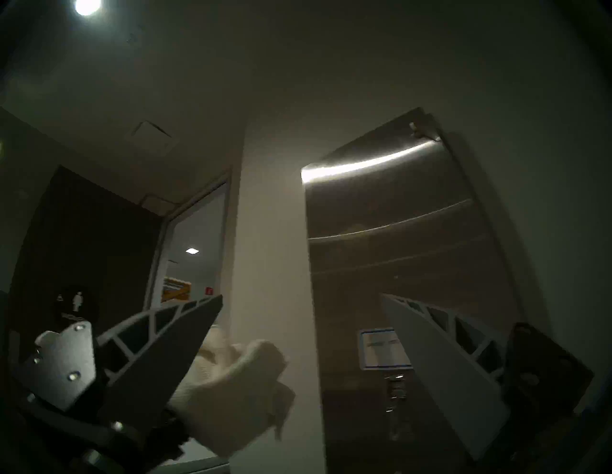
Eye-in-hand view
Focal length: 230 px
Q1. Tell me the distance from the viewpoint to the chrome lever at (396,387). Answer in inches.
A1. 11.6 inches.

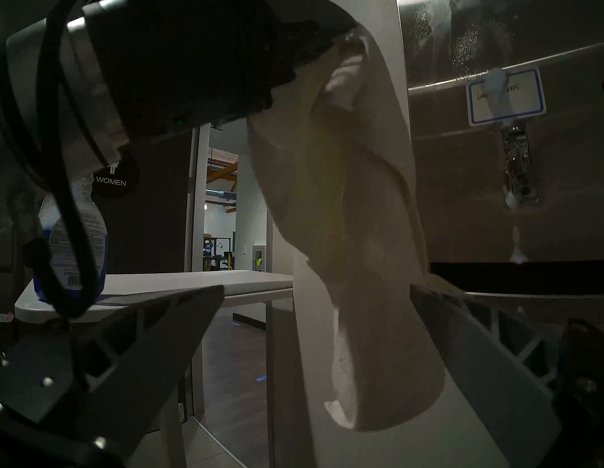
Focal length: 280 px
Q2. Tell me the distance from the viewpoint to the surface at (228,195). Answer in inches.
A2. 206.5 inches.

